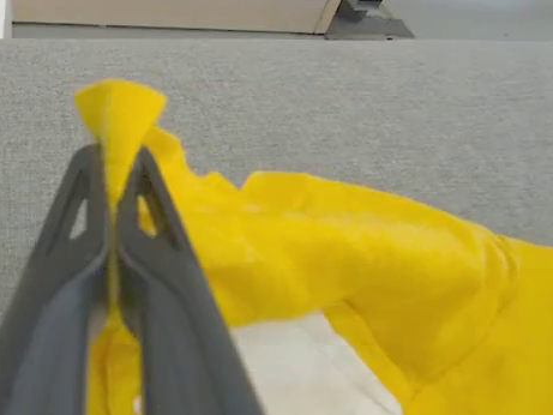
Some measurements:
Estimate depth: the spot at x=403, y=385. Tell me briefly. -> Roughly 18.6 centimeters from the viewpoint.
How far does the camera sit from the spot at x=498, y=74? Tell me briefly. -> Maybe 33.0 centimeters.
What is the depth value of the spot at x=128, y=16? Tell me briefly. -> About 78.6 centimeters.
